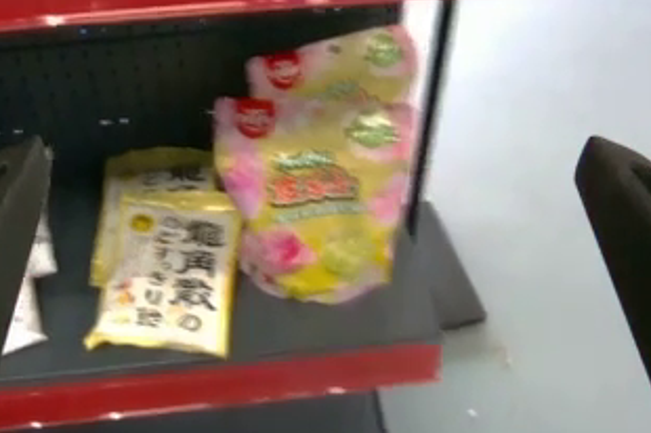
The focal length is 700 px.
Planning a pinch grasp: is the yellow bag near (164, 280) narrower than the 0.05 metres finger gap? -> No
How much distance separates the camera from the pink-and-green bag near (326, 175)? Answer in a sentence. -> In this image, the depth of the pink-and-green bag near (326, 175) is roughly 0.617 metres.
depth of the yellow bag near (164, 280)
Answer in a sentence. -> The distance between the camera and the yellow bag near (164, 280) comes out to 0.687 metres.
